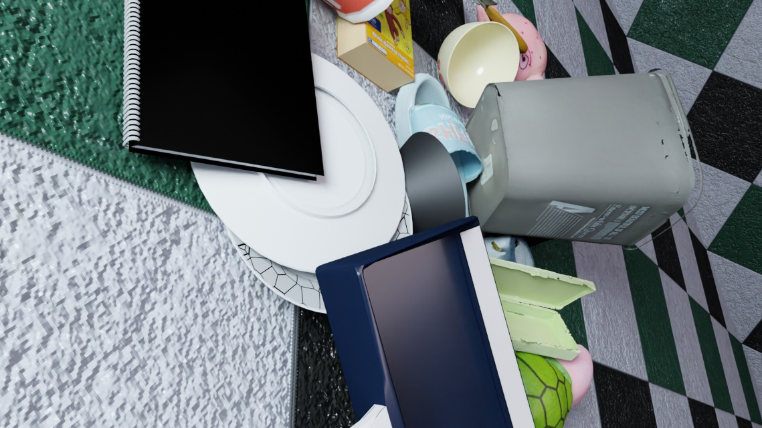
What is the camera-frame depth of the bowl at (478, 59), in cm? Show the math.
Opposite edges: (474, 22), (474, 108)
Real size across the line of sight ≈ 11.9 cm
Size in pixels = 108 - 22 = 86 px
Focal length ≈ 610 px
Depth = focal length * real size / size in pixels = 610 * 11.9 / 86 = 84.4 cm
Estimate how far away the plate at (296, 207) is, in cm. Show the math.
Opposite edges: (238, 237), (381, 111)
Real size across the line of sight ≈ 16.0 cm
Size in pixels = sqrt((381 - 238)^2 + (237 - 111)^2) = 191 px
Depth = focal length * real size / size in pixels = 610 * 16.0 / 191 = 51.1 cm
